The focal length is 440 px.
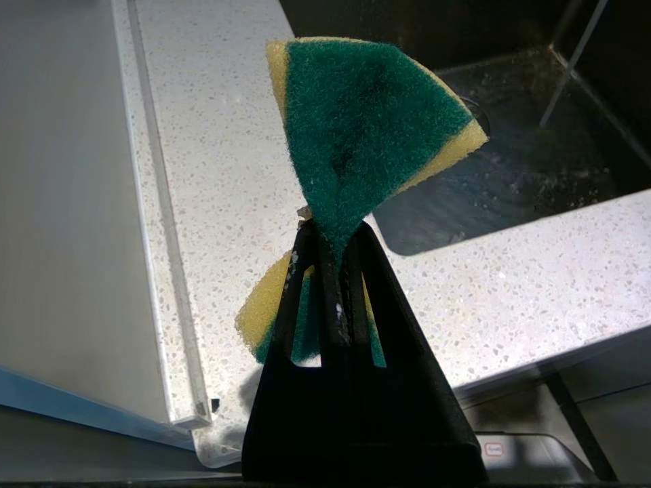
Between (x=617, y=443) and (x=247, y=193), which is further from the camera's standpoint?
(x=617, y=443)

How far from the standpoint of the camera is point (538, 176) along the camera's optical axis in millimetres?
672

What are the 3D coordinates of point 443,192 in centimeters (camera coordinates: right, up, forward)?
(17.0, 7.6, 65.8)

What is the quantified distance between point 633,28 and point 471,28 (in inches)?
8.17

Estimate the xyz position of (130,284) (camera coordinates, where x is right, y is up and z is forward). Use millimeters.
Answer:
(-110, -23, 239)

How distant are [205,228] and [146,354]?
14.1 cm

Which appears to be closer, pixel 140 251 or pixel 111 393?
pixel 111 393

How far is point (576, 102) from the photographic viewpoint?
28.89 inches

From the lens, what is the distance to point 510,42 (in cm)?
74.4

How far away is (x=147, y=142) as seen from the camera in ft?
1.10

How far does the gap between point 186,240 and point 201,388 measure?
119mm

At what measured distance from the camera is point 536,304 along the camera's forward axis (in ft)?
1.07

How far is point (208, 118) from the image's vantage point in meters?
0.41

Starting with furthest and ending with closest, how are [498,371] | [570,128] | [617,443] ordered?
[617,443] → [570,128] → [498,371]

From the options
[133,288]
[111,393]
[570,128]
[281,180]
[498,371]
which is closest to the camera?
[111,393]

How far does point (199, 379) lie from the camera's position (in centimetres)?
28.2

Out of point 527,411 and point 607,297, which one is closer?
point 607,297

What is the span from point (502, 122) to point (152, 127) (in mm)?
559

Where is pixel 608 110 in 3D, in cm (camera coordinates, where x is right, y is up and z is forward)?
(44.1, 20.8, 71.7)

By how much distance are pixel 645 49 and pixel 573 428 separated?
2.488 feet

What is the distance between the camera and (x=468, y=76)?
75.7 cm

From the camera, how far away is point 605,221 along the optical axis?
0.38 meters

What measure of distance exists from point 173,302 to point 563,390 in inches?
39.29
